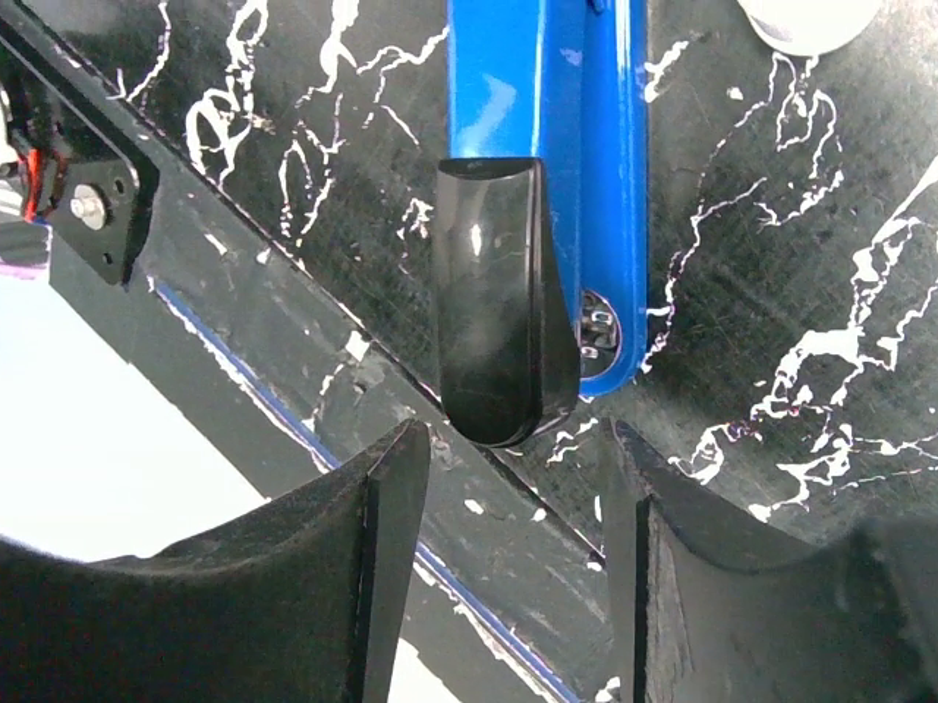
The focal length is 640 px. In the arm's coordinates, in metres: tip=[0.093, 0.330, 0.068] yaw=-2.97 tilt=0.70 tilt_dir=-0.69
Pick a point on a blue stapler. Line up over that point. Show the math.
Blue stapler: pixel (543, 230)
Where the gripper would land: (508, 433)
Gap right in the image ≈ 0.011 m
Gap up in the image ≈ 0.049 m
Image right, in the arm's axes = (cos(yaw), sin(yaw)) = (cos(-2.97), sin(-2.97)) = (-0.985, -0.171)
Image up, in the arm's axes = (-sin(yaw), cos(yaw)) = (0.171, -0.985)
Move = gap right × image right + gap up × image up = 0.011 × (-0.985, -0.171) + 0.049 × (0.171, -0.985) = (-0.002, -0.050) m
Goal = tip + move = (0.093, 0.330) + (-0.002, -0.050) = (0.091, 0.280) m
Length of the move = √((-0.002)² + (-0.050)²) = 0.050 m
Already lined up (within 0.02 m)? 0.050 ≥ 0.02, so no
